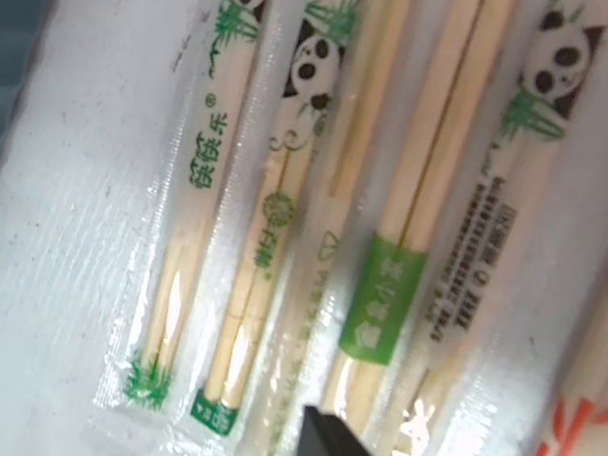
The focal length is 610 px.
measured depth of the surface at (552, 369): 15.3 centimetres.
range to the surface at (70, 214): 17.1 centimetres.
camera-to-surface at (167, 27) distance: 15.4 centimetres.
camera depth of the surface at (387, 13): 14.1 centimetres.
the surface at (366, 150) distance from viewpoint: 14.8 centimetres.
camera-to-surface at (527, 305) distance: 15.1 centimetres.
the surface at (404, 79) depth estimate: 14.5 centimetres.
